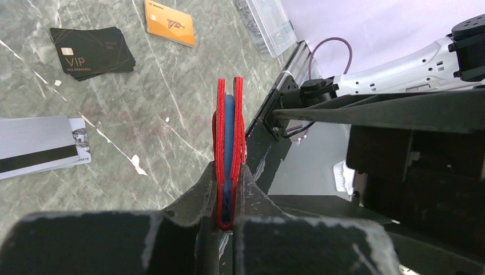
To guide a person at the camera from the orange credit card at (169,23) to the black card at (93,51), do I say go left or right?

left

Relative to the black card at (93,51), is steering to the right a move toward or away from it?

away from

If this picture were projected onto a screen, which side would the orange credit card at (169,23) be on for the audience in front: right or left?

left

